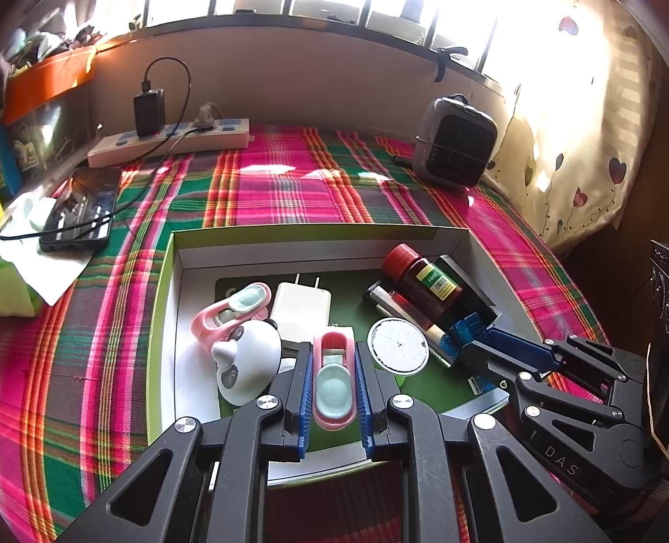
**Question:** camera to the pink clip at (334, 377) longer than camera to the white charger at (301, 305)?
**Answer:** no

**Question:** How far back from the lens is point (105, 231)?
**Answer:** Looks like 16.7cm.

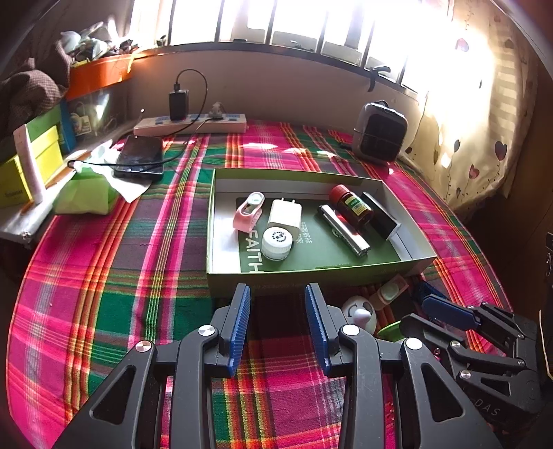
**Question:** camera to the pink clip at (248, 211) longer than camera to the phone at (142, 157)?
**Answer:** no

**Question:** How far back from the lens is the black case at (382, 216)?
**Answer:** Looks like 24.1cm.

